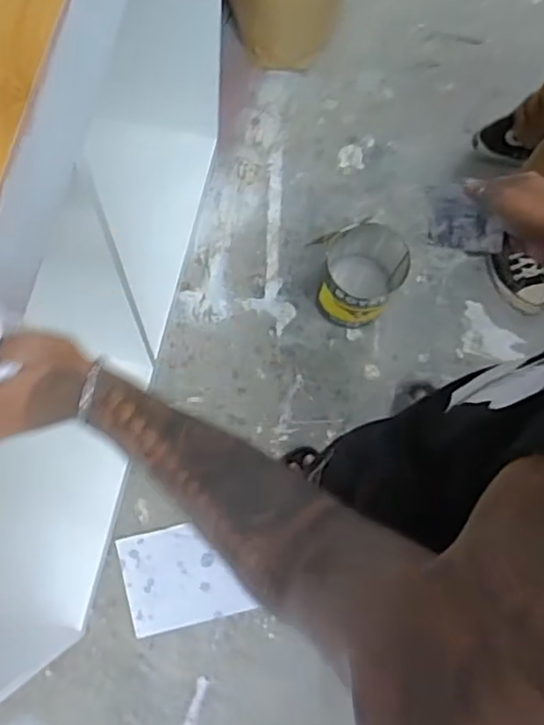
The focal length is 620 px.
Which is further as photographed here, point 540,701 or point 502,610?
point 502,610

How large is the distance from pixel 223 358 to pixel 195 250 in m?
0.279

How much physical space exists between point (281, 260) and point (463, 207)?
0.777m

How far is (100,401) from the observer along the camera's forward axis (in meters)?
0.470

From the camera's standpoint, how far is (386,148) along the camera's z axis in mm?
1598

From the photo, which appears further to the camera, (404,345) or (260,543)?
(404,345)

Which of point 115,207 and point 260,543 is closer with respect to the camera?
point 260,543

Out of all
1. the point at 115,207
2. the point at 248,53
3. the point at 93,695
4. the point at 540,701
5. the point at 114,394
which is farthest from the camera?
the point at 248,53

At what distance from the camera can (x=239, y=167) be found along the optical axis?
5.082 ft

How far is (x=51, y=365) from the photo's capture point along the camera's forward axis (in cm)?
45.3

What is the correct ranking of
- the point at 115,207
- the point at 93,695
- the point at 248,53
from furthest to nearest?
the point at 248,53, the point at 115,207, the point at 93,695

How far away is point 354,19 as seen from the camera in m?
1.632

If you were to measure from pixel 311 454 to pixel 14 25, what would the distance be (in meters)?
1.041

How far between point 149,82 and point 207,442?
1123mm

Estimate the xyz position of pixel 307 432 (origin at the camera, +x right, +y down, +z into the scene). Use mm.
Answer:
(70, 157, 1401)

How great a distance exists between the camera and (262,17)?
4.996 feet

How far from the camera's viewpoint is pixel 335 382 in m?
1.426

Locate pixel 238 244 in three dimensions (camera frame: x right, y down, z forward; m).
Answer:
(-0.089, -0.280, 1.503)

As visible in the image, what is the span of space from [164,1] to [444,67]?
2.494 ft

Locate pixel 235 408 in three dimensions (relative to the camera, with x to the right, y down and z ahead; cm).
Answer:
(-8.9, 10.4, 140.5)

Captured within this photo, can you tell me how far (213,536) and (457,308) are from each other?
1.206 metres

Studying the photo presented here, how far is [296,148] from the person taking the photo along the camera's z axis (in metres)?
1.535

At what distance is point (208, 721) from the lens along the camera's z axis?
4.057 feet
